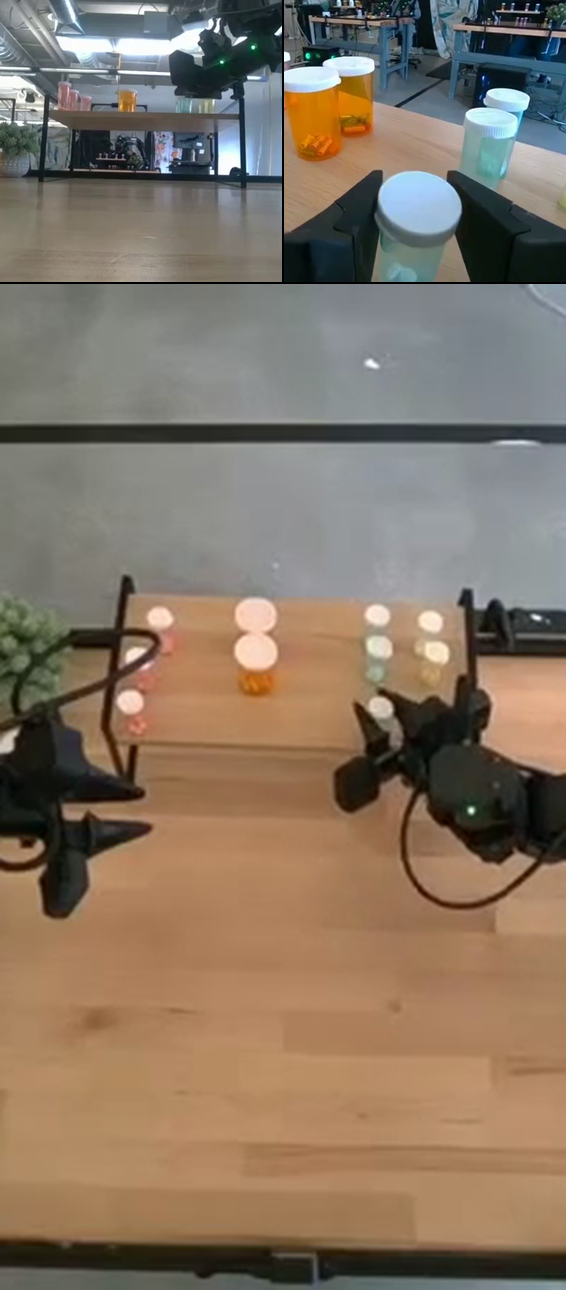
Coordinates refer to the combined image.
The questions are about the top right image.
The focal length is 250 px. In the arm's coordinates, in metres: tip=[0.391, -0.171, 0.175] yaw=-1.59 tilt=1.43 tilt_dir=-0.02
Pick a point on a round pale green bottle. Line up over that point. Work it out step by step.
Round pale green bottle: at (418, 227)
Where the gripper would land: (416, 246)
Offset right in the picture ≈ -0.002 m
Offset up in the picture ≈ -0.032 m (measured parallel to the ground, though from here the point appears above the landing spot)
Picture right, in the arm's axes = (cos(yaw), sin(yaw)) = (cos(-1.59), sin(-1.59)) = (-0.019, -1.000)
Picture up, in the arm's axes = (-sin(yaw), cos(yaw)) = (1.000, -0.019)
Move = offset right · picture right + offset up · picture up = -0.002 · (-0.019, -1.000) + (-0.032) · (1.000, -0.019) = (-0.032, 0.003) m
Goal = tip + move = (0.391, -0.171) + (-0.032, 0.003) = (0.359, -0.168) m
Distance to move = √((-0.032)² + 0.003²) = 0.032 m
Lined up to begin with (within 0.02 m)? 0.032 ≥ 0.02, so no
